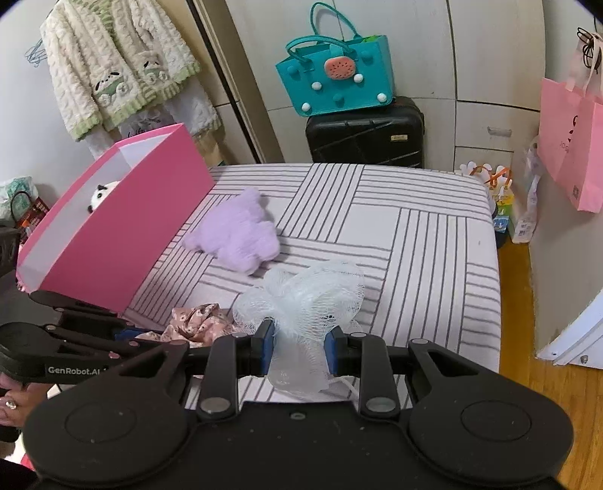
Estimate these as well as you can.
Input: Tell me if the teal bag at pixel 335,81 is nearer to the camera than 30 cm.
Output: no
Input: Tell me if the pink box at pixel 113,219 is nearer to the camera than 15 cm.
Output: no
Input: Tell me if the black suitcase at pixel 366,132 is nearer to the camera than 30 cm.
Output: no
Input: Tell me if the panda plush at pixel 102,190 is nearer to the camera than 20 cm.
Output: no
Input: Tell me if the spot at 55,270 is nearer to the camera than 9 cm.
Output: no
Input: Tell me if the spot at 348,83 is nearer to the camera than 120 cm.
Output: yes
